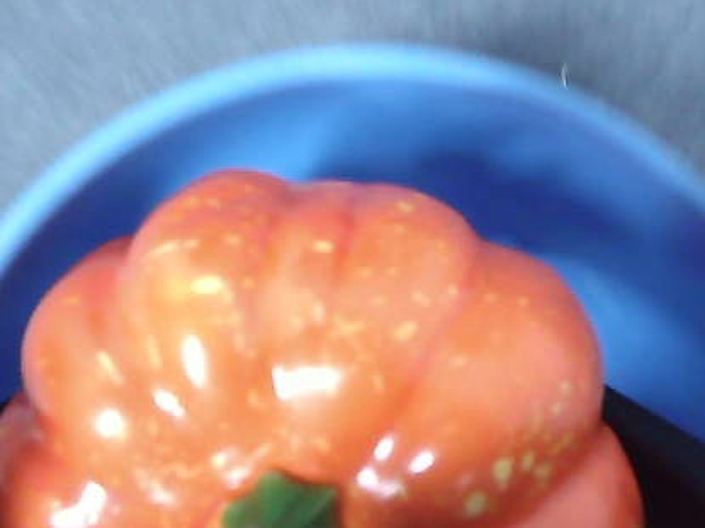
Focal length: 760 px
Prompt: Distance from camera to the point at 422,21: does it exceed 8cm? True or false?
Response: True.

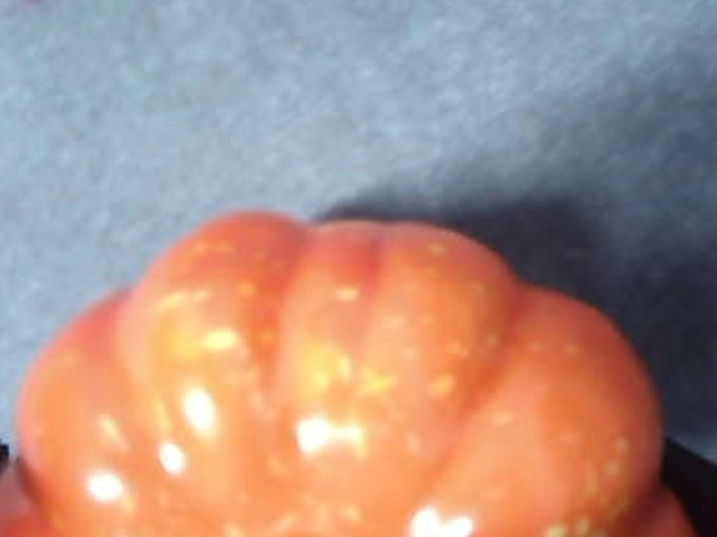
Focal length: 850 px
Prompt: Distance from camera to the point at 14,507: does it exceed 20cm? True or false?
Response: False.

